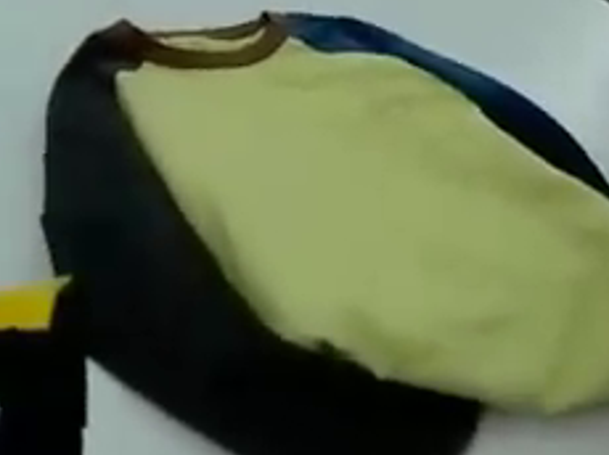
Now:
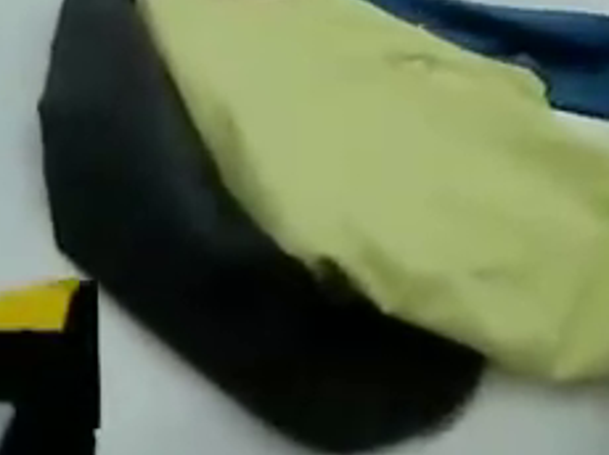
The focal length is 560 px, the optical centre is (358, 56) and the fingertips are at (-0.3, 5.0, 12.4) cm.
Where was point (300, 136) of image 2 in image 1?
[285, 215]
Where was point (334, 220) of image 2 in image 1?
[327, 299]
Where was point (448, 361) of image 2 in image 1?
[446, 414]
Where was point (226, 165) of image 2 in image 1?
[218, 252]
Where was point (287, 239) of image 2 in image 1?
[282, 325]
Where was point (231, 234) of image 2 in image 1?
[230, 323]
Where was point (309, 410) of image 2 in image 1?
out of view
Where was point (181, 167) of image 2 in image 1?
[174, 257]
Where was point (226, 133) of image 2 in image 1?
[214, 220]
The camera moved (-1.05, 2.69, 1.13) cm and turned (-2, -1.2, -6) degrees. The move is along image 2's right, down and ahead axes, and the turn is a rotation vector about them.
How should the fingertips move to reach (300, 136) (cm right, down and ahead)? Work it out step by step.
Match in image 1: (285, 215)
Lens distortion: too large to triangulate
Depth by eye: about 24.5 cm
Right of the camera = (x - centre x) * depth / focal length = (300 - 358) * 24.5 / 560 = -2.5 cm
Down from the camera = (y - centre y) * depth / focal length = (136 - 56) * 24.5 / 560 = 3.5 cm
Offset = (right, down, depth) - fingertips = (-2.5, 3.5, 24.5) - (-0.3, 5.0, 12.4) = (-2.2, -1.5, 12.1) cm
Between the fingers? no
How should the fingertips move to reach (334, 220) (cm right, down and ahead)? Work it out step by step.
Match in image 1: (327, 299)
Lens distortion: too large to triangulate
Depth by eye: about 19.7 cm
Right of the camera: about -0.9 cm
Down from the camera: about 6.0 cm
Offset = (right, down, depth) - fingertips = (-0.9, 6.0, 19.7) - (-0.3, 5.0, 12.4) = (-0.6, 1.0, 7.3) cm
Between the fingers? no
